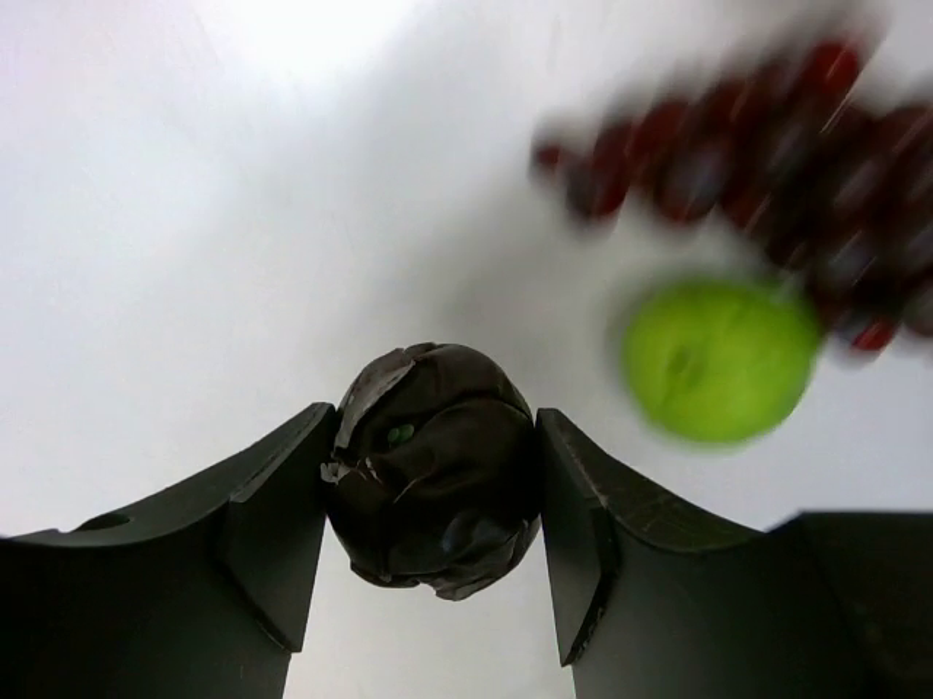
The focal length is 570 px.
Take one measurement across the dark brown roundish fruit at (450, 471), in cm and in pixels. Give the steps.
Real span ≈ 4.9 cm
Endpoints: (321, 467), (538, 475)
Span in pixels = √((538 − 321)² + (475 − 467)²) = 217 px
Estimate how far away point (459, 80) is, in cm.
20.3
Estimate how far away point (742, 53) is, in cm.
19.9
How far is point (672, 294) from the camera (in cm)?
21.2
